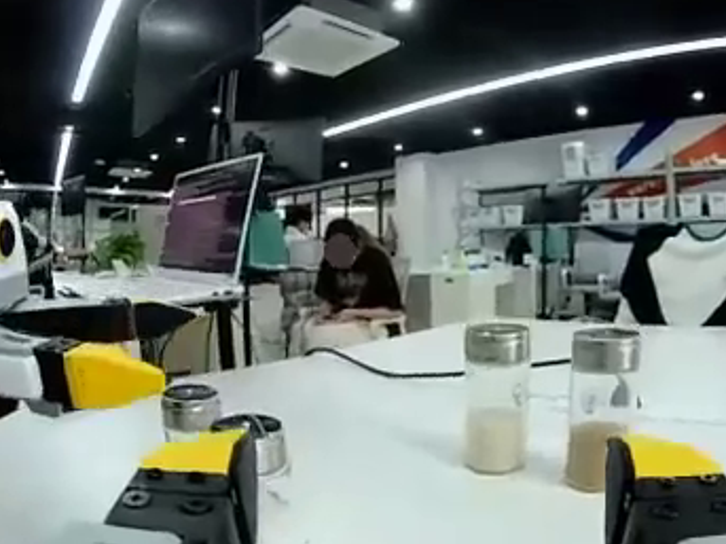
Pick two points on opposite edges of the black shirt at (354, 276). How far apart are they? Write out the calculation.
True span ≈ 43.6 cm
Endpoints: (318, 276), (395, 278)
Span in the image = √((395 - 318)² + (278 - 276)²) = 77 px
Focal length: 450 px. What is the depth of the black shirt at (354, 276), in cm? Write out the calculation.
Depth = focal length × true span / span in the image = 450 × 43.6 / 77 = 254.8 cm
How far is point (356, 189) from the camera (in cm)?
591.4
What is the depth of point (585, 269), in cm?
494.7
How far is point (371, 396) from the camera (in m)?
0.549
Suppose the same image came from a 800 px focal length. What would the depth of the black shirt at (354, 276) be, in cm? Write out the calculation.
Depth = focal length × true span / span in the image = 800 × 43.6 / 77 = 453.0 cm
